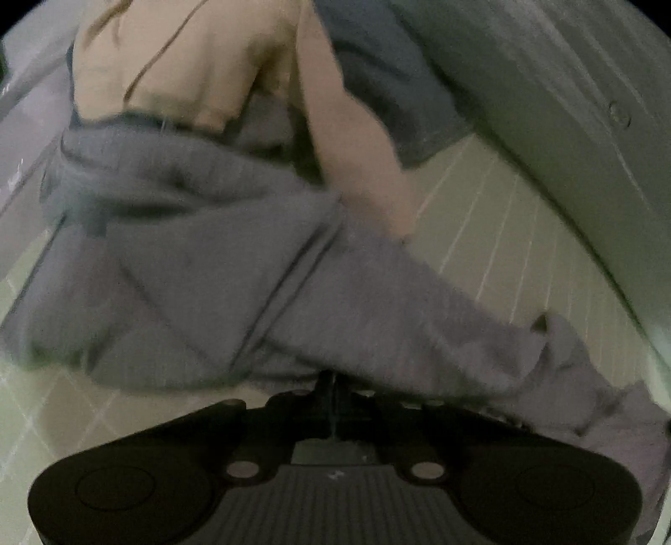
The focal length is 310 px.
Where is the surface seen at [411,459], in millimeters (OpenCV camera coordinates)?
(18, 36, 63)

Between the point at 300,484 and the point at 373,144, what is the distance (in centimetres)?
20.8

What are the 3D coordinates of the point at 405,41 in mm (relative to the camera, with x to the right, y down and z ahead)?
(82, -290, 254)

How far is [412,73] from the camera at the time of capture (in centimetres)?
24.1

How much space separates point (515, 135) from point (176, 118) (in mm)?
361

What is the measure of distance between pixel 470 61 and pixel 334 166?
246mm

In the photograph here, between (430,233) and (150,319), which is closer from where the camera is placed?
(150,319)

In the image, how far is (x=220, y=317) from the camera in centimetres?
13.8

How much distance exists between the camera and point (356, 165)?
190 millimetres

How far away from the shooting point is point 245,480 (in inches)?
2.21

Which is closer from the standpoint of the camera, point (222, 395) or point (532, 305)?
point (222, 395)

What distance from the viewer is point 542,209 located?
313 millimetres

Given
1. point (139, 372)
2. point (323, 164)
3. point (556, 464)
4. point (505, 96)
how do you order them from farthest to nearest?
1. point (505, 96)
2. point (323, 164)
3. point (139, 372)
4. point (556, 464)

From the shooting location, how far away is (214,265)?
0.465 ft

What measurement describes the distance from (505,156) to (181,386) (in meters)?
0.43

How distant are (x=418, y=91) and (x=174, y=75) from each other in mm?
216

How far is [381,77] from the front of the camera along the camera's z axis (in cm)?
21.2

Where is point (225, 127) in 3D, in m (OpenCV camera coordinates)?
(-0.079, -0.131, 0.199)

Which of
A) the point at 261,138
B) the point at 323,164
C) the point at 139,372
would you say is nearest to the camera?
the point at 139,372

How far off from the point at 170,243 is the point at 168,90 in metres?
0.12

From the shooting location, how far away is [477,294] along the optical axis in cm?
23.0

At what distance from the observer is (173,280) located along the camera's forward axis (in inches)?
5.48

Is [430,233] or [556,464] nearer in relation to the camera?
[556,464]
